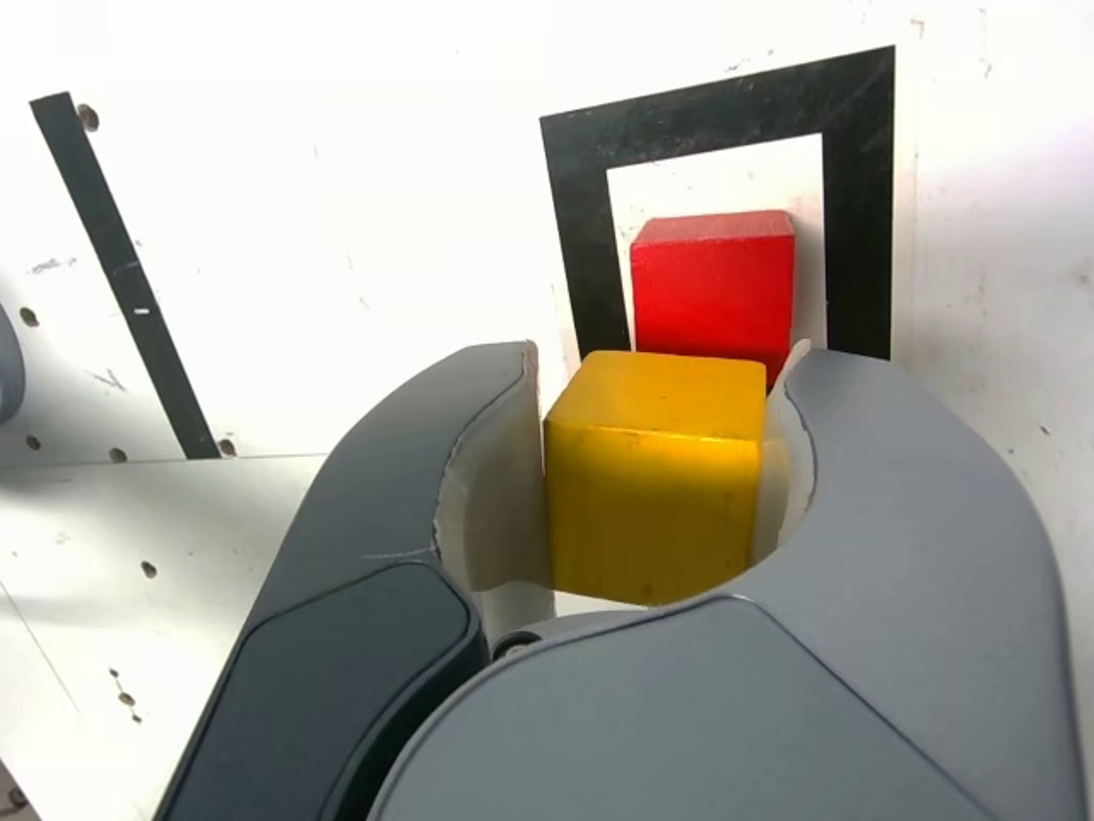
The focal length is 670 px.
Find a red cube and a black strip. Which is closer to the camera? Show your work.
Red cube: pixel (711, 277), depth ≈ 16.5 cm
Black strip: pixel (55, 112), depth ≈ 24.3 cm
Compare the depths: 16.5 < 24.3
Answer: red cube
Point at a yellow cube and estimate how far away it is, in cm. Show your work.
Location: (652, 435)
Edge pixels: (546, 472), (755, 486)
Apparent size = sqrt((755 - 546)^2 + (486 - 472)^2) = 209 px
Real size ≈ 3.8 cm
Depth = focal length * real size / apparent size = 670 * 3.8 / 209 = 12.2 cm
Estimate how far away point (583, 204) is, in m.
0.208
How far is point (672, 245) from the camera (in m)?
0.165
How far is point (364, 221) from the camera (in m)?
0.230
